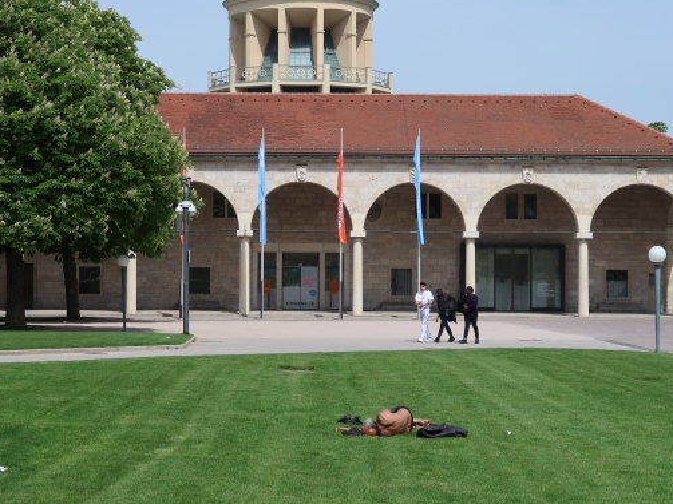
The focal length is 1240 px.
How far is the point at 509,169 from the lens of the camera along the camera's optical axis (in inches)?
2098

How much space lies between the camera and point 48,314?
2063 inches

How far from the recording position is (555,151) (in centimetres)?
5308

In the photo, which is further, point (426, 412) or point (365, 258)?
point (365, 258)

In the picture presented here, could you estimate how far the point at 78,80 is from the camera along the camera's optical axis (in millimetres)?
35652

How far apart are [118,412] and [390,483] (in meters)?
6.21

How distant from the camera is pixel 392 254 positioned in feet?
189

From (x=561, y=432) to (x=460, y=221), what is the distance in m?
41.1

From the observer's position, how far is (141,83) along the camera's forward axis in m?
46.6

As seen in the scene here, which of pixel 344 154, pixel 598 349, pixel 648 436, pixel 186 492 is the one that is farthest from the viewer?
pixel 344 154

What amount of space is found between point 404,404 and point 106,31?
28236mm

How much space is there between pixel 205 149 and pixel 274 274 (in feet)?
26.0

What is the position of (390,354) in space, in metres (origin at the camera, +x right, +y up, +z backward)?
(1.24, -2.39, -28.82)

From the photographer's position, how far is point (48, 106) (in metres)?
34.5

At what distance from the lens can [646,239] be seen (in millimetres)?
57984

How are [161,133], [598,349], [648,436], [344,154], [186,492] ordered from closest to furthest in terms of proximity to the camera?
[186,492] → [648,436] → [598,349] → [161,133] → [344,154]

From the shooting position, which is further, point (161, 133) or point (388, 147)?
point (388, 147)

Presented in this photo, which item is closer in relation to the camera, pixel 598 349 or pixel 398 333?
pixel 598 349

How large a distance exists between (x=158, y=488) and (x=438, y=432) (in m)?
4.59

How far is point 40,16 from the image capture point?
36.9 metres

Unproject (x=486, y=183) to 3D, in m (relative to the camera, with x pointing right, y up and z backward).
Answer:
(6.44, 2.94, -53.34)

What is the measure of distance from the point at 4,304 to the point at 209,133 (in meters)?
13.2

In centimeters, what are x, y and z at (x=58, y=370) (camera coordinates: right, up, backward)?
(-524, -224, -2318)
